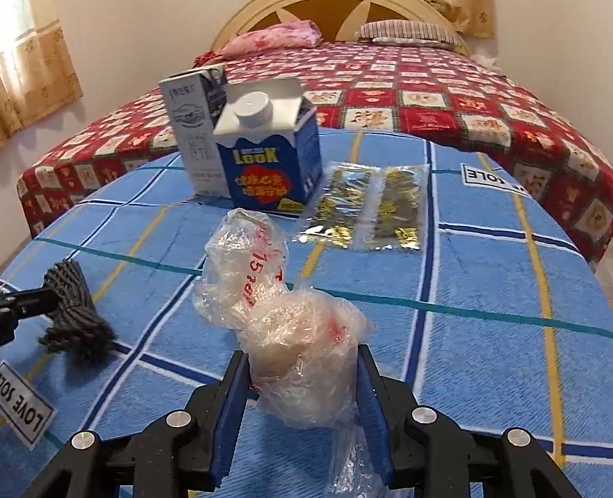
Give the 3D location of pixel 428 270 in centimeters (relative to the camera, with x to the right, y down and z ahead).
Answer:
(7.9, 1.3, 20.0)

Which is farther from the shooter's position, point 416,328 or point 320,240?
point 320,240

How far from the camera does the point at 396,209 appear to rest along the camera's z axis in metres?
0.253

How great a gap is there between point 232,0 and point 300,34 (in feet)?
2.699

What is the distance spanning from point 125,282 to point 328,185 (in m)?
0.194

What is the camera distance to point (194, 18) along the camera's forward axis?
2.084 meters

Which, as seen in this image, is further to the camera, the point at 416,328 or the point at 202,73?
the point at 202,73

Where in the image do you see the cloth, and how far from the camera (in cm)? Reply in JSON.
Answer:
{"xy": [79, 325], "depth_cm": 16.6}

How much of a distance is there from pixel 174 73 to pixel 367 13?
1689 mm

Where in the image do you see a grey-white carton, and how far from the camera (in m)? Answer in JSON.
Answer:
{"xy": [191, 139], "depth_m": 0.286}

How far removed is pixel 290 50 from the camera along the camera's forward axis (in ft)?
5.637

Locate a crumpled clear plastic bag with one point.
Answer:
[260,288]

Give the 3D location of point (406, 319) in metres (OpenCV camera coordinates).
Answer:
(0.056, 0.039, 0.175)

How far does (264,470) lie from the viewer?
0.392ft

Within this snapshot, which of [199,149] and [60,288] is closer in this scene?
[60,288]

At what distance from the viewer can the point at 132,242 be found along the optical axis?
0.883 feet

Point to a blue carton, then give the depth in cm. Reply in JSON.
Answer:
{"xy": [270, 171], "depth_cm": 26.8}

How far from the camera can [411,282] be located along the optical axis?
19.5 centimetres

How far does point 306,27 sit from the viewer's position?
5.926 feet

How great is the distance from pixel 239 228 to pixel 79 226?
28.4 cm

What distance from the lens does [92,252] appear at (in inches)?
10.51

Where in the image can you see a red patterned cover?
(461, 86)
